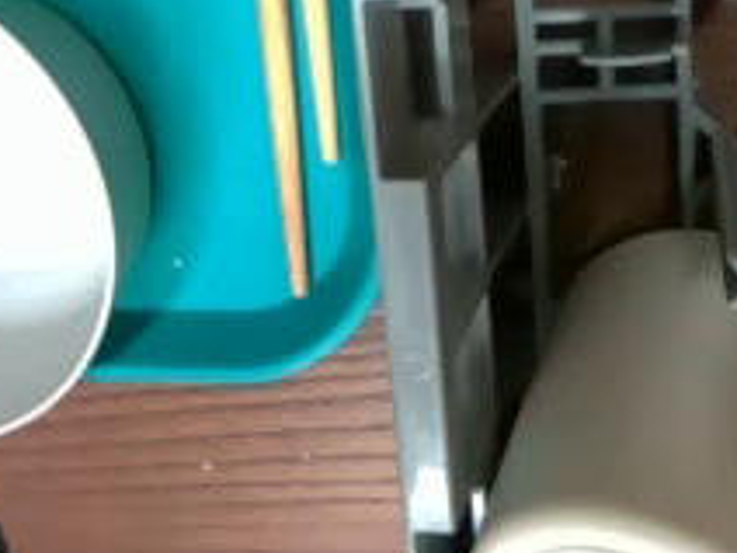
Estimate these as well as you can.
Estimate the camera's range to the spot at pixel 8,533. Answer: 37.1 centimetres.
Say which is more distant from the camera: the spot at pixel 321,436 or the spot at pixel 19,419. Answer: The spot at pixel 321,436.
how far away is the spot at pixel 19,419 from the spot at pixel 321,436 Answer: 8.3 centimetres.
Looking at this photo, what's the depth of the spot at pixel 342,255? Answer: 29.7 centimetres.
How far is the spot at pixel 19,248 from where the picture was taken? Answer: 32.2 centimetres.
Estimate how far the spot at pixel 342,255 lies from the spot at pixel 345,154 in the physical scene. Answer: 2.7 centimetres.
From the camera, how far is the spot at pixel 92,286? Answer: 31.6 centimetres.
